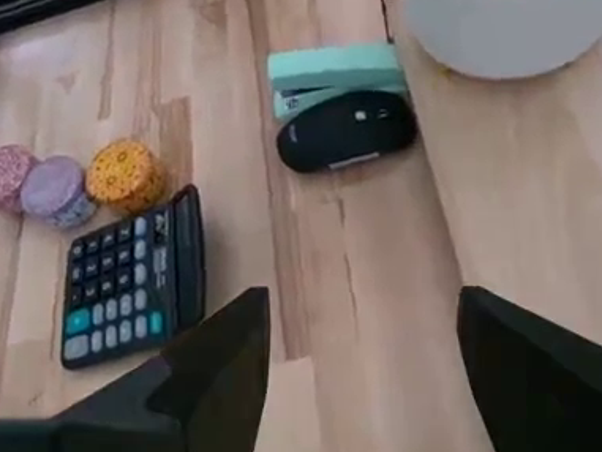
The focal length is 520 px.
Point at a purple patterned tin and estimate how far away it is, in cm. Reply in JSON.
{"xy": [56, 199], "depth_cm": 44.5}
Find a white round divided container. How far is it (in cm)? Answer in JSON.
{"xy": [522, 2], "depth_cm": 28.7}
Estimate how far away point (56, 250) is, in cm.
46.8
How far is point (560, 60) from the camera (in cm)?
33.2
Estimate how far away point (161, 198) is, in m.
0.46
